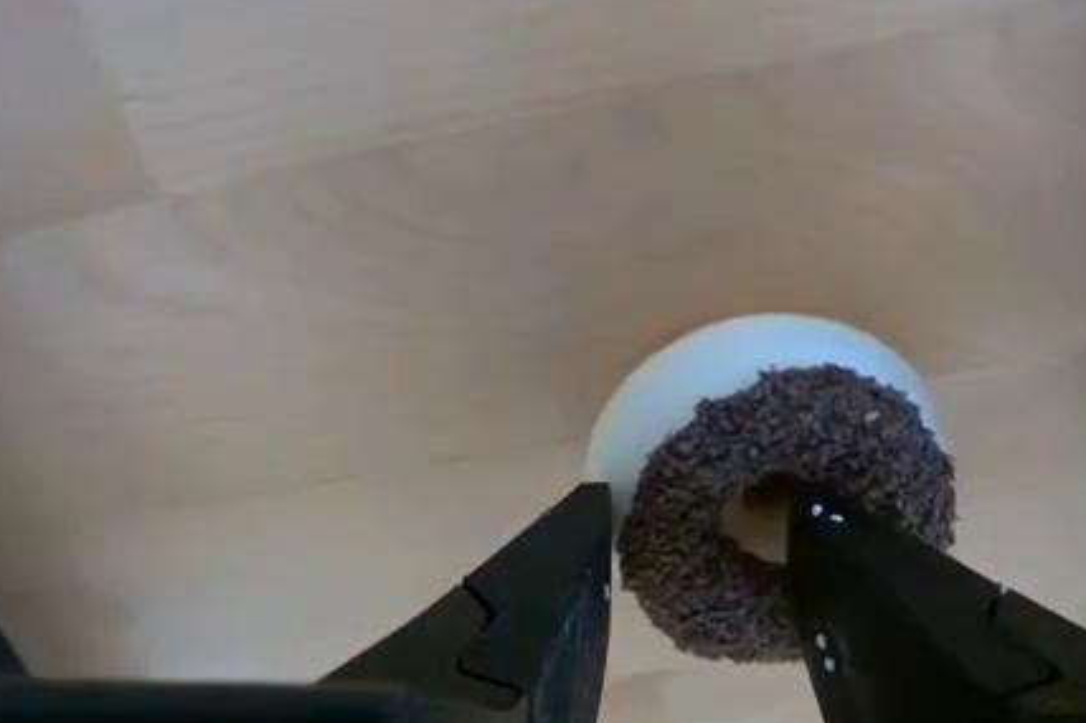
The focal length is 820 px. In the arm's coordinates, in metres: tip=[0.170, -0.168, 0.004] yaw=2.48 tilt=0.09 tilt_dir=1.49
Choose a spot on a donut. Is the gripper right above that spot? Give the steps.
Donut: pixel (782, 503)
Going straight down, the gripper lands at: (674, 514)
Gap right in the image ≈ 0.013 m
Gap up in the image ≈ 0.005 m
Image right, in the arm's axes = (cos(yaw), sin(yaw)) = (cos(2.48), sin(2.48)) = (-0.789, 0.614)
Image up, in the arm's axes = (-sin(yaw), cos(yaw)) = (-0.614, -0.789)
Move = gap right · image right + gap up · image up = 0.013 · (-0.789, 0.614) + 0.005 · (-0.614, -0.789) = (-0.013, 0.004) m
Target = tip + move = (0.170, -0.168) + (-0.013, 0.004) = (0.157, -0.164) m
Length of the move = √((-0.013)² + 0.004²) = 0.014 m
Lined up (within 0.02 m)? 0.014 < 0.02, so yes
